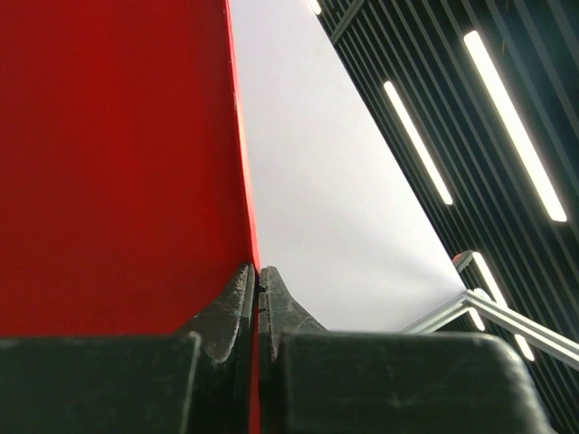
The 3D distance between pixel column 33, row 295 and pixel column 500, row 127 comes to 2.6 m.
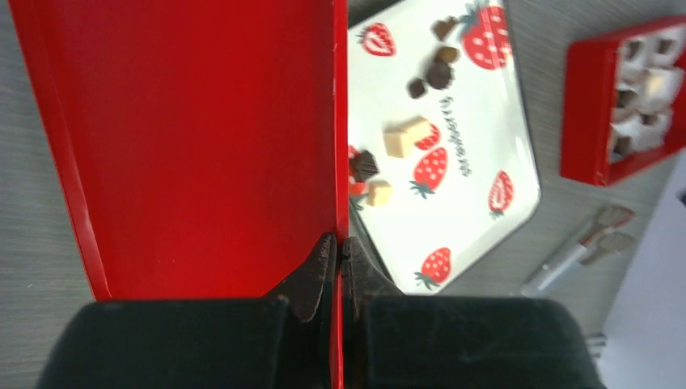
The 3D distance between pixel column 510, row 244 and pixel column 660, row 125 comes to 0.3 m.
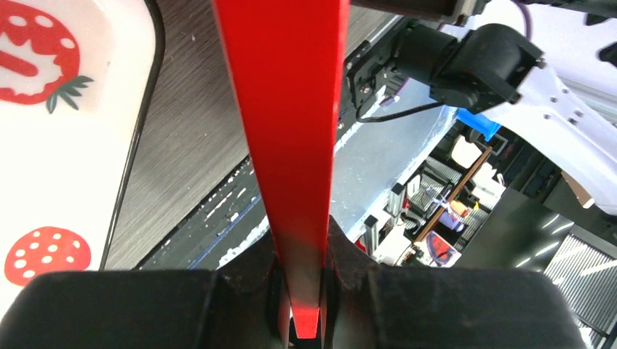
The 3D distance between pixel column 16, row 182 and pixel column 188, row 259 comes to 0.2 m.
